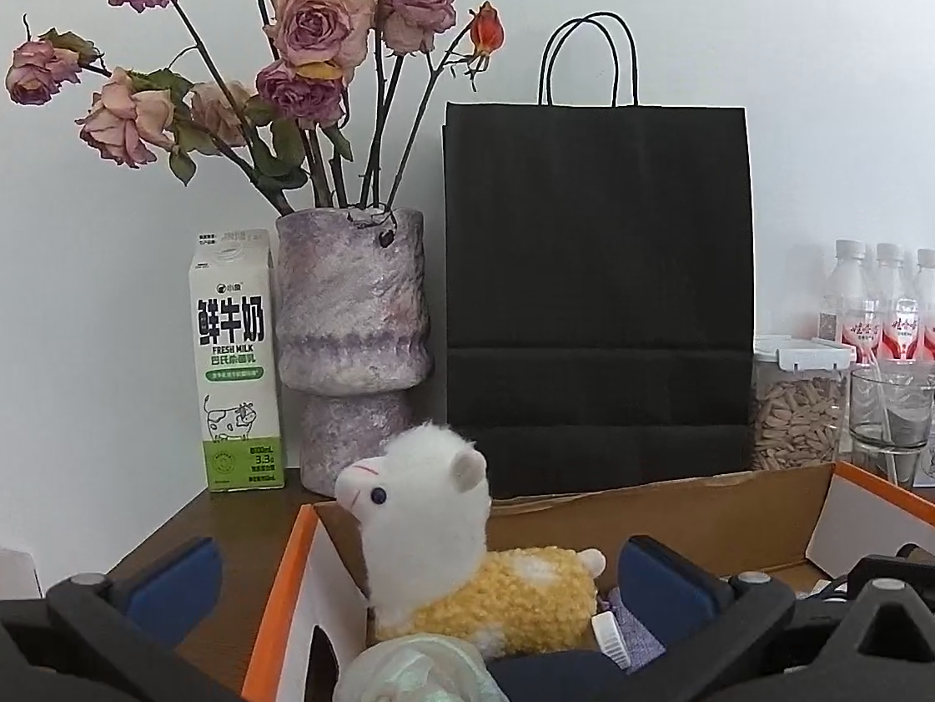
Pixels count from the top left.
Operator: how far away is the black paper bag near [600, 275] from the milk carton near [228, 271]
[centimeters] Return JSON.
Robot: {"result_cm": 30.9}
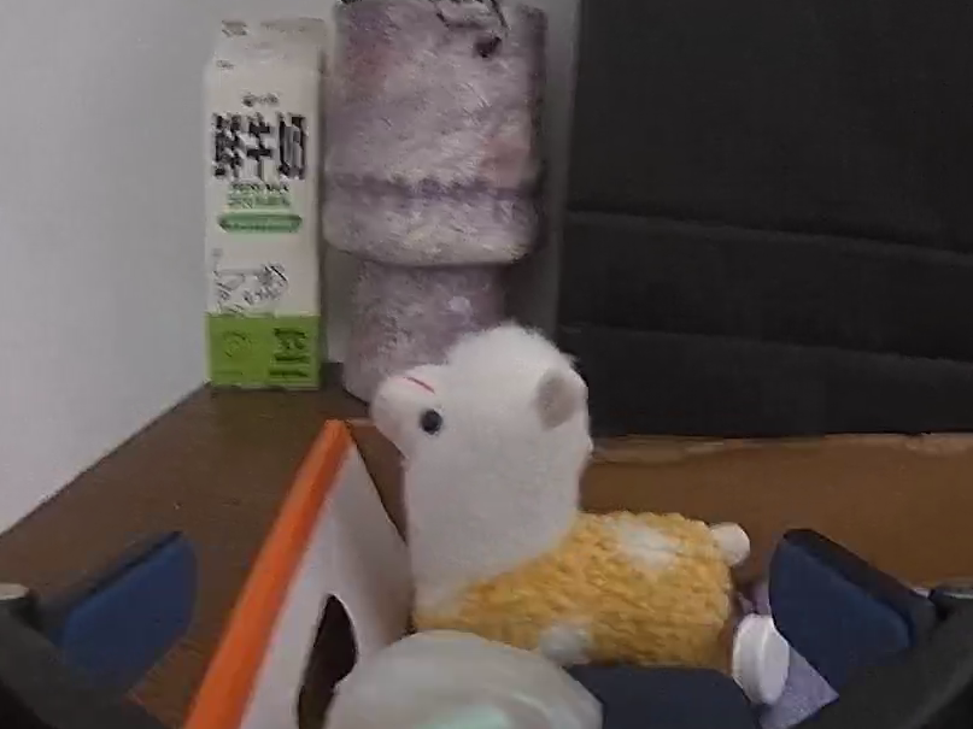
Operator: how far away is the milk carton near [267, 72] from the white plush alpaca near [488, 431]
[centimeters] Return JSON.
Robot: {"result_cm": 34.7}
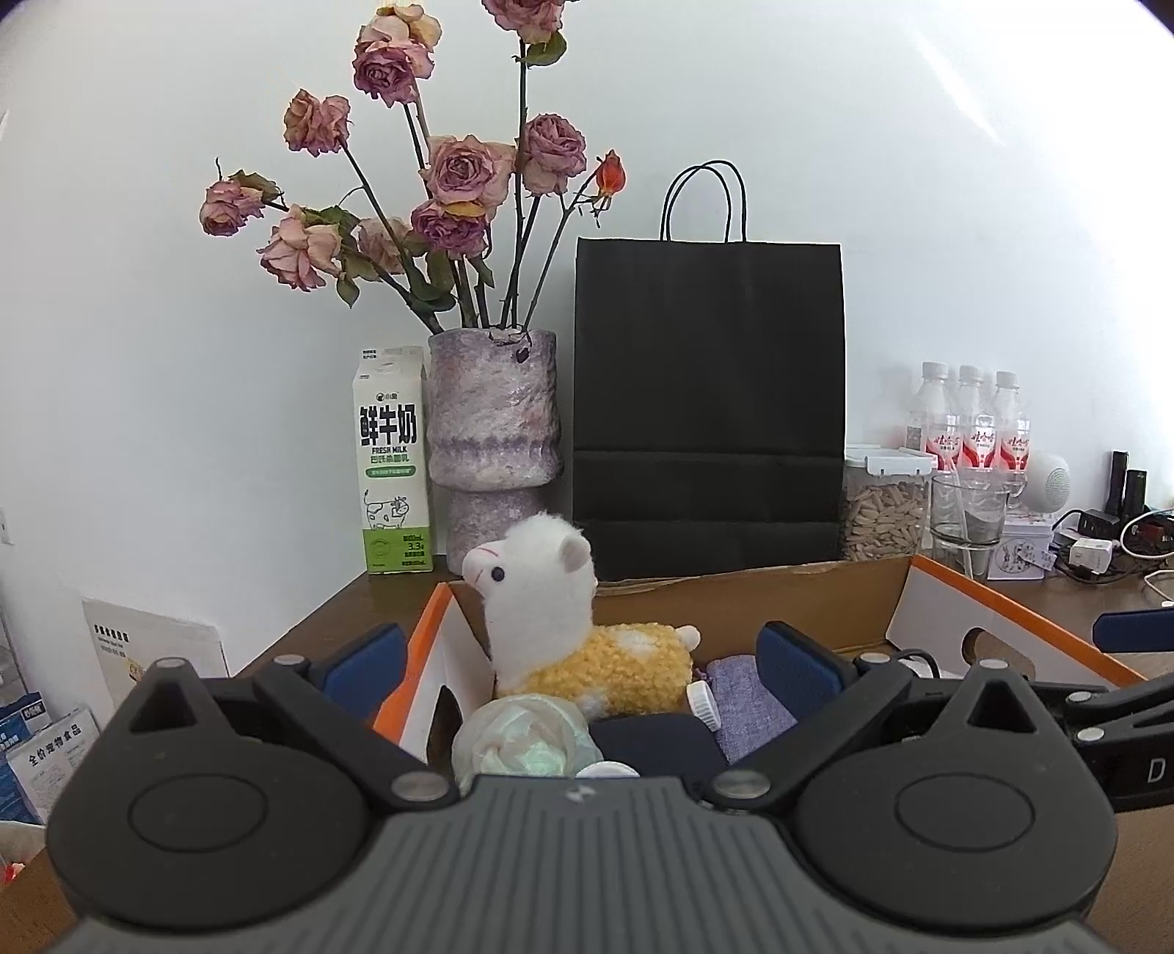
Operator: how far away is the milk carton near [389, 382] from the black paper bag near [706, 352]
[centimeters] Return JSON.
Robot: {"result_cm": 30.6}
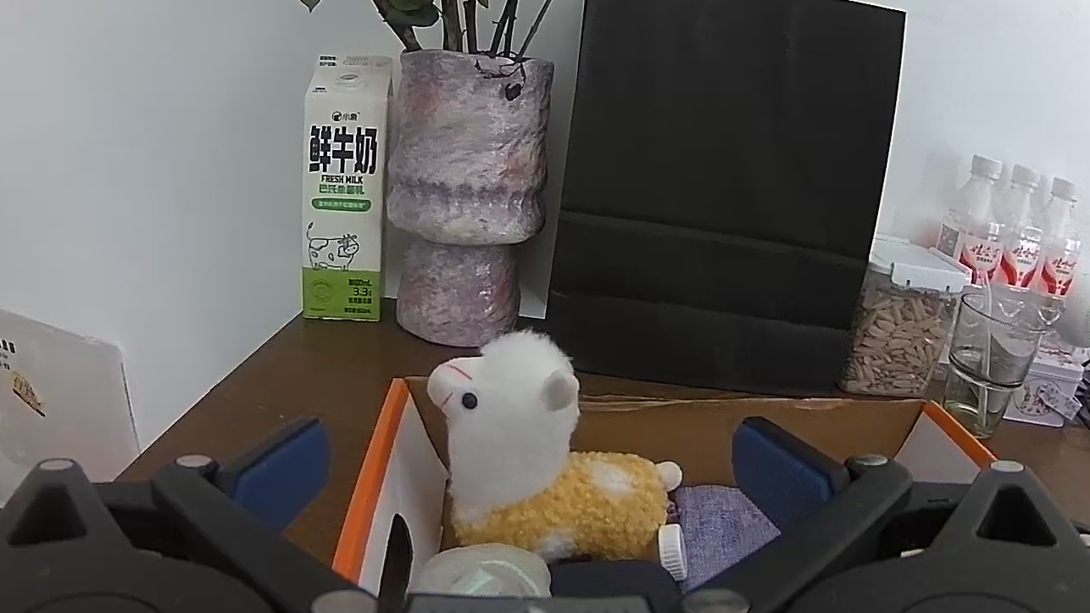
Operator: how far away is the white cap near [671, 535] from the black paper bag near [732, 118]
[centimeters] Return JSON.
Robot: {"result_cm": 30.9}
